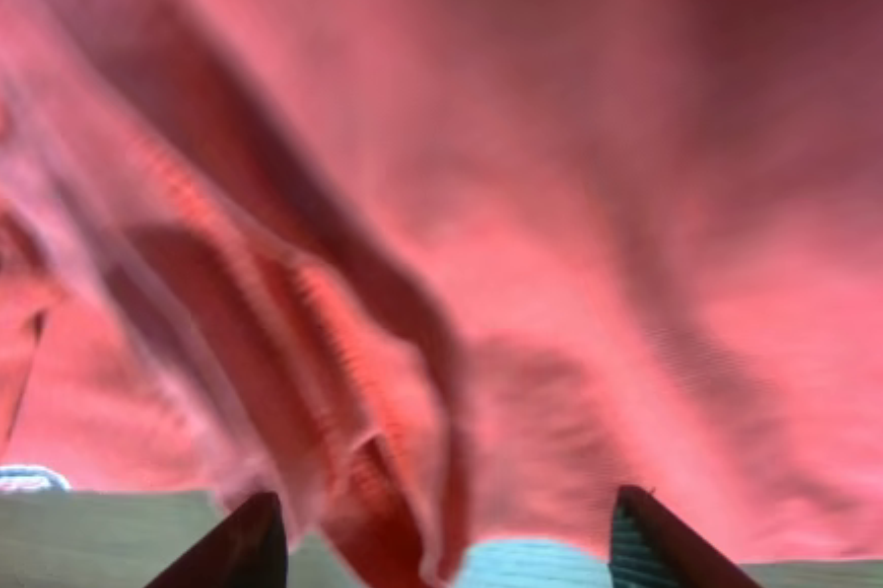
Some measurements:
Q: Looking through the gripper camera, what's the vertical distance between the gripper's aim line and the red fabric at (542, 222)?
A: 29 mm up
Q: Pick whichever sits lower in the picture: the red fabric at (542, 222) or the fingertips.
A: the fingertips
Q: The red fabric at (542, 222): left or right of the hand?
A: right
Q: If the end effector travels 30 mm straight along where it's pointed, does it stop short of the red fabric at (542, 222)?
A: yes
